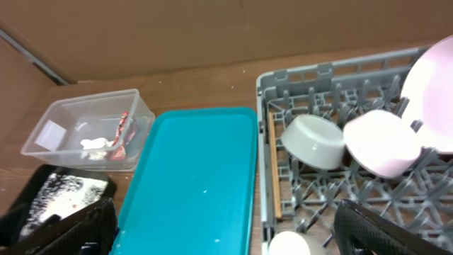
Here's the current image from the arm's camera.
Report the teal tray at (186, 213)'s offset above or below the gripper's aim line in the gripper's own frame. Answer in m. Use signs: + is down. 0.305
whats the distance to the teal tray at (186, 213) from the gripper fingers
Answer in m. 0.436
